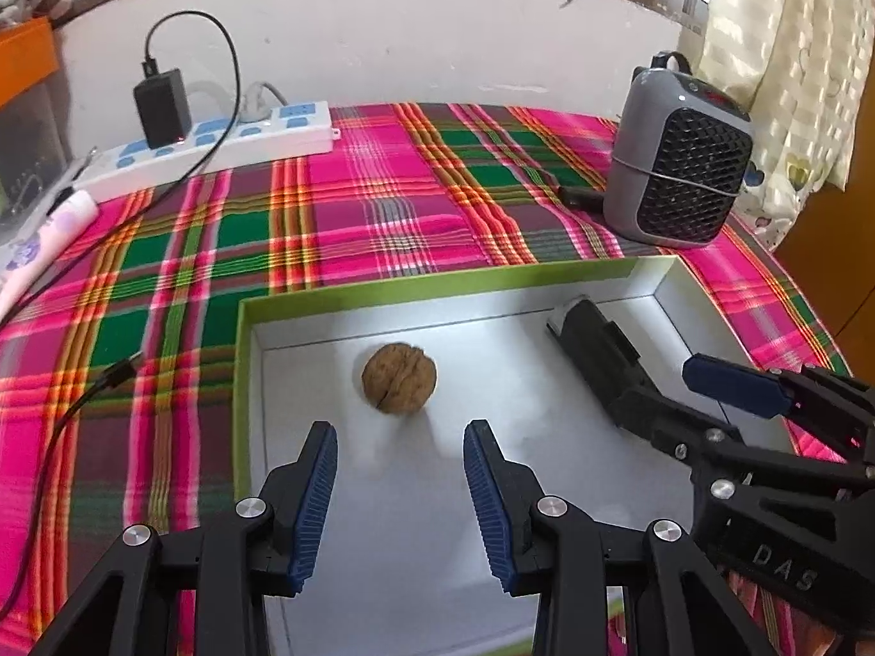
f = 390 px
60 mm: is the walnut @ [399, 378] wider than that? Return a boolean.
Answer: false
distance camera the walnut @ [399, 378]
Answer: 15 cm
